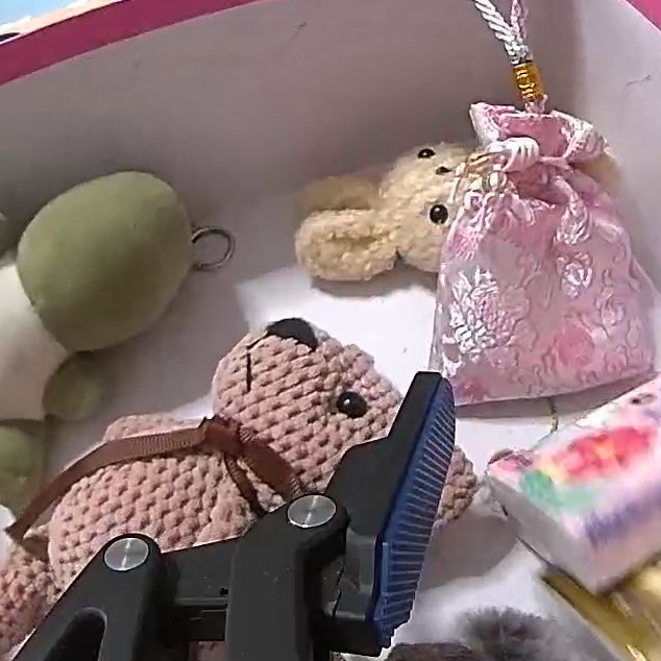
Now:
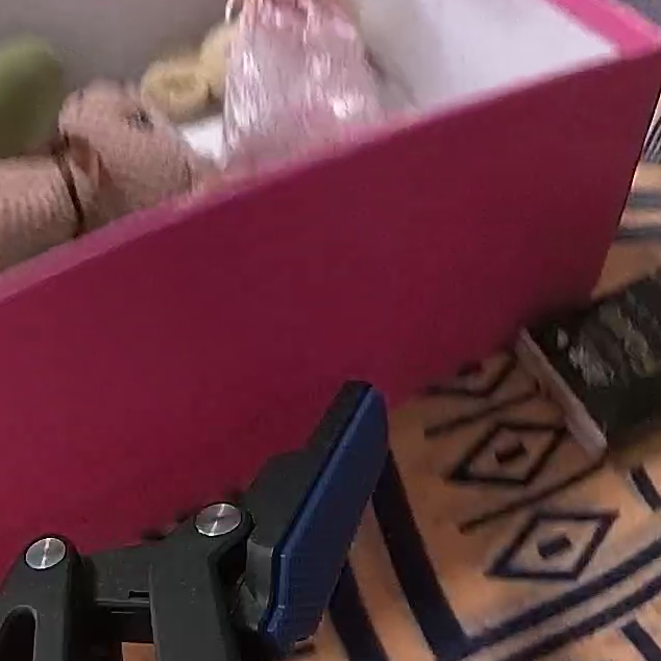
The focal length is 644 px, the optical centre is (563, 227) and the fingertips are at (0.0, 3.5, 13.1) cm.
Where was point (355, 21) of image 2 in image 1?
[617, 207]
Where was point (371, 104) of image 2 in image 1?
[635, 324]
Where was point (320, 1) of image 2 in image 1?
[578, 186]
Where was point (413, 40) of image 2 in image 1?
out of view
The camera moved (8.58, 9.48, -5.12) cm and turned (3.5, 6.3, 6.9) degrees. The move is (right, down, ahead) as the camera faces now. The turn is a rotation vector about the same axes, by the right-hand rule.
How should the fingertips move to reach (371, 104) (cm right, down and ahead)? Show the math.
Same point in image 1: (635, 324)
Lens distortion: small
With the camera's turn undone = (635, 324) rotated by (-3.5, -6.3, -6.9) degrees = (578, 359)
Shift in y = 359 − 104 = 255 px
Pixels from centre = 359 − 227 = 132 px
Depth = (focal length × move down − pixels from centre × move ahead) / shift = (644 × 9.48 − 132 × (-5.12)) / 255 = (6105.12 − (-675.84)) / 255 = 6780.96 / 255 = 26.6 cm
Right of the camera ≈ -8.3 cm
Down from the camera ≈ -5.3 cm
Offset = (right, down, depth) − fingertips = (-8.3, -5.3, 26.6) − (0.0, 3.5, 13.1) = (-8.3, -8.8, 13.5) cm
If I closed now, would that point be between the fingertips? no
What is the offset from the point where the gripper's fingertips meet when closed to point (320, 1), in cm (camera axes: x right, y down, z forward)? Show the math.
Same point in image 1: (578, 186)
Lens distortion: too large to triangulate
Depth by eye ≈ 24.7 cm
Right of the camera ≈ -10.3 cm
Down from the camera ≈ -9.6 cm
Offset = (right, down, depth) − fingertips = (-10.3, -9.6, 24.7) − (0.0, 3.5, 13.1) = (-10.3, -13.1, 11.6) cm
If I closed now, would that point be between the fingertips? no
